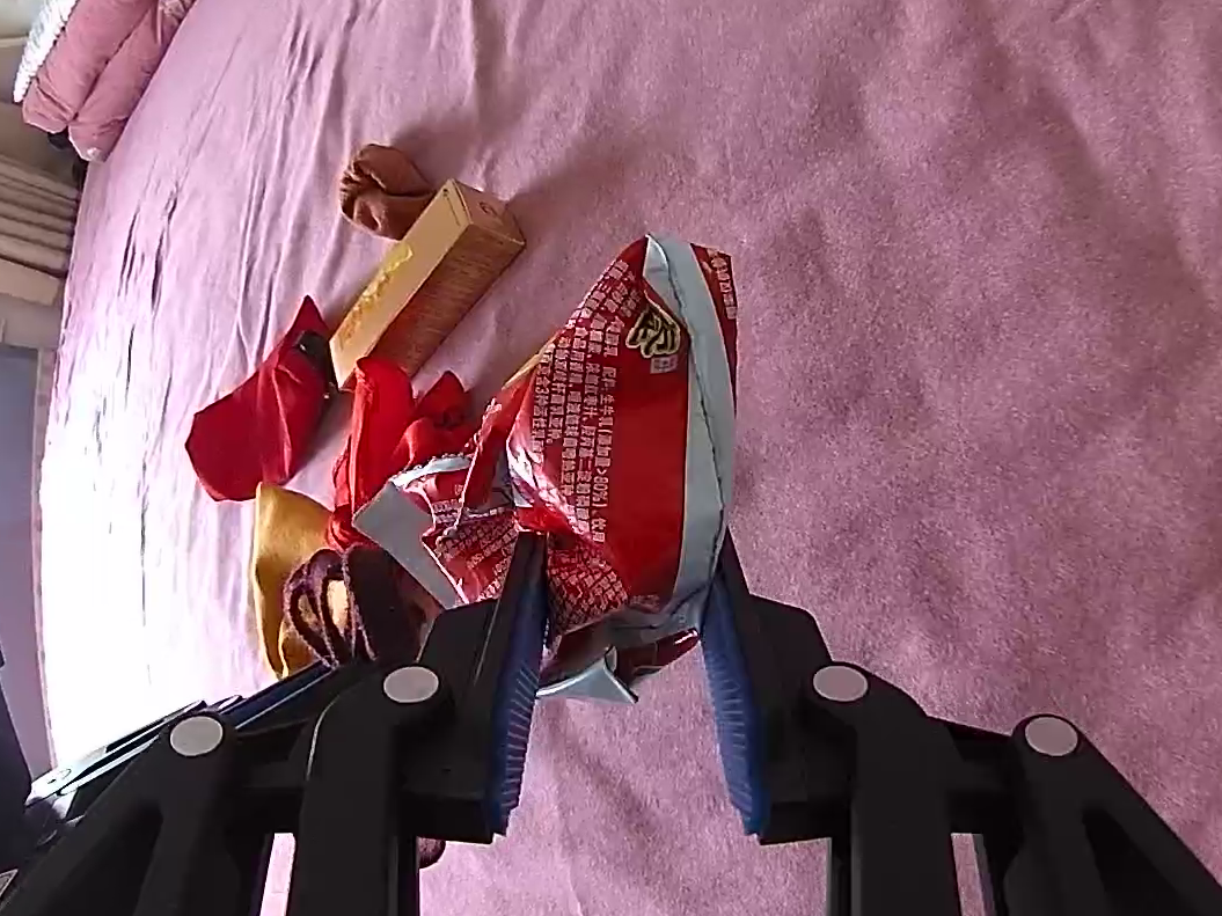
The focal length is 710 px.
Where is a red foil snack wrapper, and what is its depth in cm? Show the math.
Location: (606, 449)
Endpoints: (534, 366), (718, 549)
Apparent size = √((718 − 534)² + (549 − 366)²) = 260 px
Real size ≈ 4.0 cm
Depth = focal length × real size ÷ apparent size = 710 × 4.0 ÷ 260 = 10.9 cm
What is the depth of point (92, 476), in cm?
88.2
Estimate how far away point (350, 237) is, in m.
0.46
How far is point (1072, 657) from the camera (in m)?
0.17
